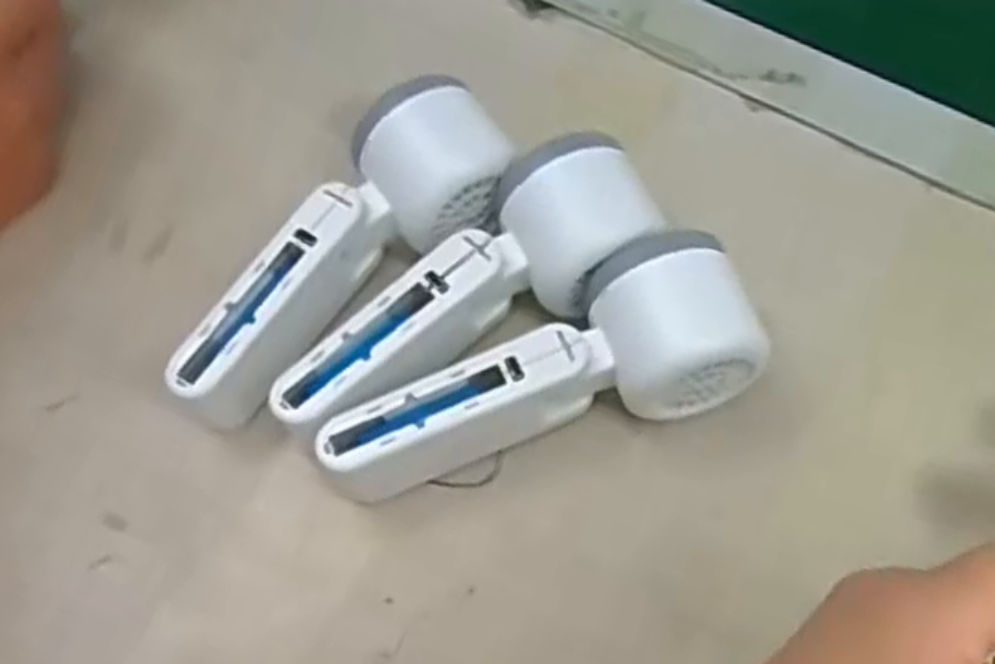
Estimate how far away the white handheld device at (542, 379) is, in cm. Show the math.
Endpoints: (337, 489), (743, 283)
True size ~ 17.2 cm
Apparent size = sqrt((743 - 337)**2 + (489 - 283)**2) = 455 px
Focal length ~ 1040 px
Depth = focal length * true size / apparent size = 1040 * 17.2 / 455 = 39.3 cm
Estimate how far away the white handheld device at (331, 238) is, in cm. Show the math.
Endpoints: (484, 107), (184, 407)
True size ~ 17.2 cm
Apparent size = sqrt((484 - 184)**2 + (407 - 107)**2) = 424 px
Depth = focal length * true size / apparent size = 1040 * 17.2 / 424 = 42.2 cm
